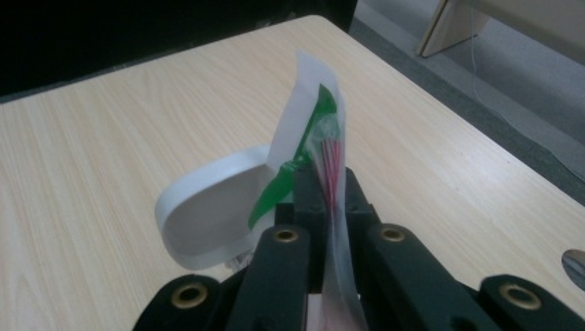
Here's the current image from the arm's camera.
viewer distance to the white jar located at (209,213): 13.9 centimeters
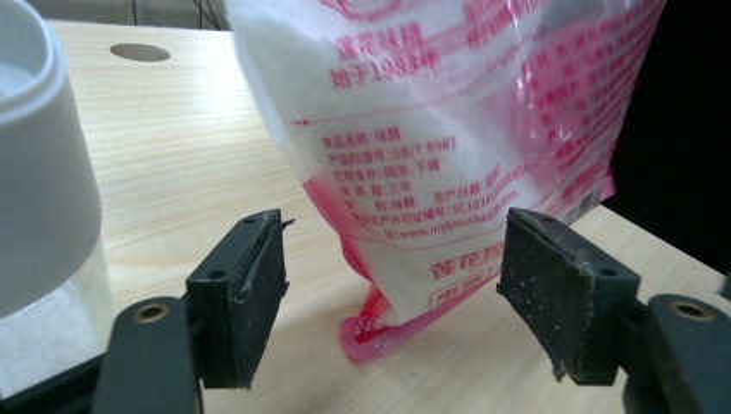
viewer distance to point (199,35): 43.7 centimeters
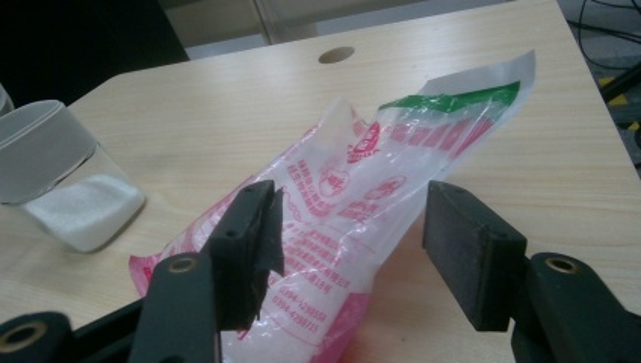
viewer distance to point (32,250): 30.1 centimeters
